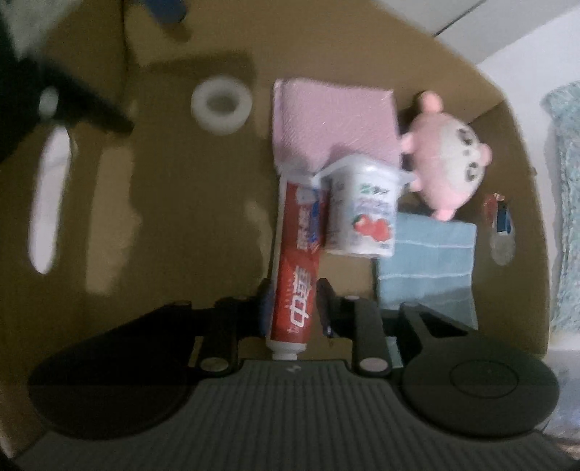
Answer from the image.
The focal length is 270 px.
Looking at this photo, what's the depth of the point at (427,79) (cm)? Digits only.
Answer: 18.2
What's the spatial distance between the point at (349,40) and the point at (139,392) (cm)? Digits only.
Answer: 21.1
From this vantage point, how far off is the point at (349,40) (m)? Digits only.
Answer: 0.154
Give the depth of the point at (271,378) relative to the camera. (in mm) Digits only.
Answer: 56
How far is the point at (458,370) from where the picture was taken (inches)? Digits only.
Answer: 2.0
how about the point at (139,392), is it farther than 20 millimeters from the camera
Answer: yes
